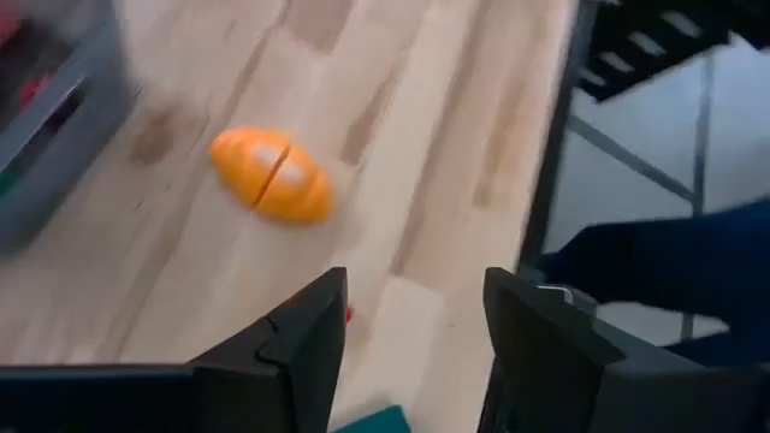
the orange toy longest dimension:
3in
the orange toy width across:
2in
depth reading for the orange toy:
8in
